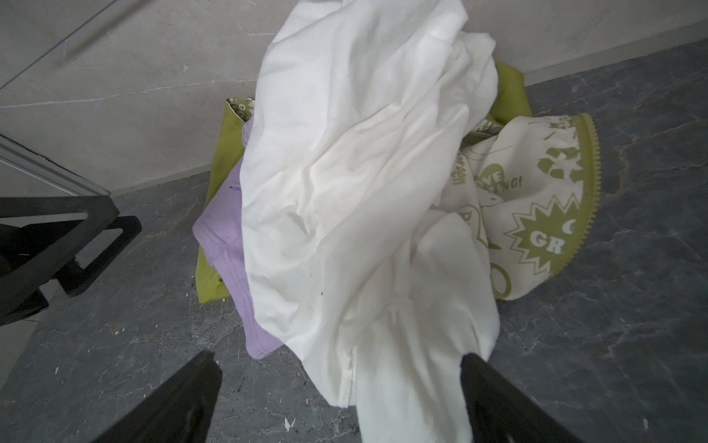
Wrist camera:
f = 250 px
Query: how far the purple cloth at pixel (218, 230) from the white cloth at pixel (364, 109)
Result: about 20.4 cm
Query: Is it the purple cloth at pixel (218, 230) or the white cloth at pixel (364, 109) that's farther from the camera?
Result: the purple cloth
